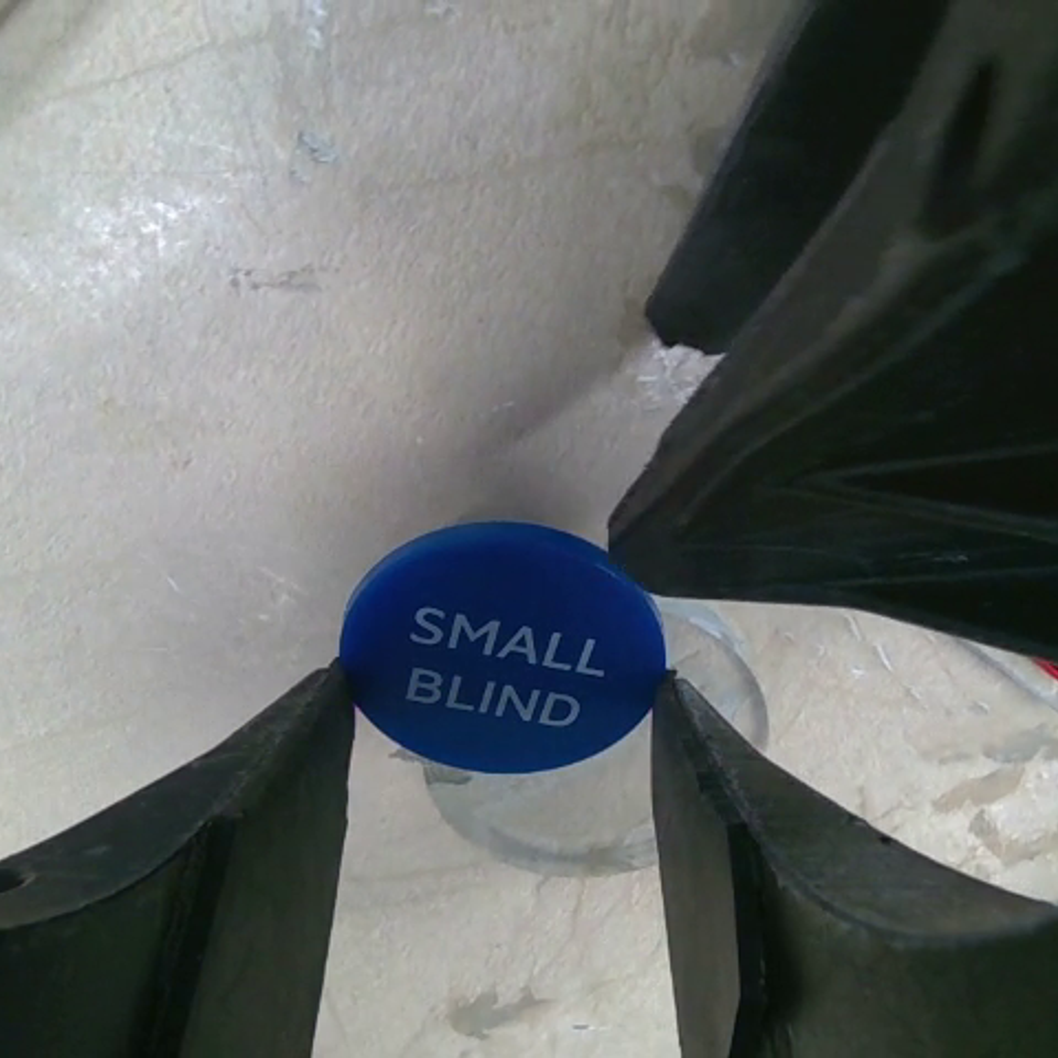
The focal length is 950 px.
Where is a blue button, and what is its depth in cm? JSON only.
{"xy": [501, 629], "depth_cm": 13.6}
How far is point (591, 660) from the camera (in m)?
0.139
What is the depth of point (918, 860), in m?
0.080
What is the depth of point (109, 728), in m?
0.171
